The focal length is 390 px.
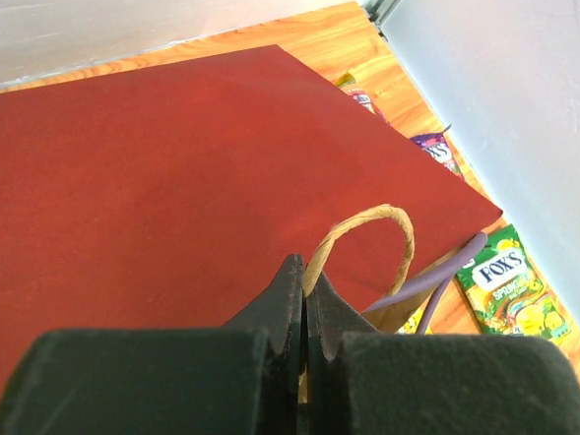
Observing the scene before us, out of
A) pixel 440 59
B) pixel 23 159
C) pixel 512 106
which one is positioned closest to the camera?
pixel 23 159

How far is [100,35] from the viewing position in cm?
37.7

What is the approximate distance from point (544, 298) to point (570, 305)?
17.2 cm

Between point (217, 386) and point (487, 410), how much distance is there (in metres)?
0.022

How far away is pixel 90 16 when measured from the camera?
35.0 cm

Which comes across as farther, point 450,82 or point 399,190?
point 450,82

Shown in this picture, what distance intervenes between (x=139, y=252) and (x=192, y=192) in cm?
4.5

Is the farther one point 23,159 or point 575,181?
point 575,181

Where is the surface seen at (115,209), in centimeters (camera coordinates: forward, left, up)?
(19.5, 8.7, 0.4)

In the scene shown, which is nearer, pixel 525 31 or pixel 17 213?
pixel 17 213

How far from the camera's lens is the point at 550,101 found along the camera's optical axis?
1.666 ft

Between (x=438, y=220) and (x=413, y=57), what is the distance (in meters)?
0.518

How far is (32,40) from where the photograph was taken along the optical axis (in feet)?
1.115

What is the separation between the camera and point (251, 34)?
0.494m

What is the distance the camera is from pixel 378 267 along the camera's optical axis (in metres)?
0.178

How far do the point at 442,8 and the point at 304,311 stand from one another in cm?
62.0

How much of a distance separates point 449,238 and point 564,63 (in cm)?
44.1

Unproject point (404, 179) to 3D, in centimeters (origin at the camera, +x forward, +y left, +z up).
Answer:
(23.6, -7.1, 2.3)

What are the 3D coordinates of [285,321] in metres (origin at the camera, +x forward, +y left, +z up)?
(0.085, 0.001, -0.023)

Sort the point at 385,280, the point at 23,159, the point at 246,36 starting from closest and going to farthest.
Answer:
the point at 385,280 → the point at 23,159 → the point at 246,36

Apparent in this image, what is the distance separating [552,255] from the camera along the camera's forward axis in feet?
1.970

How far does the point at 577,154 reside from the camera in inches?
20.13

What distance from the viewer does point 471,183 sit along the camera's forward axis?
56.3 centimetres
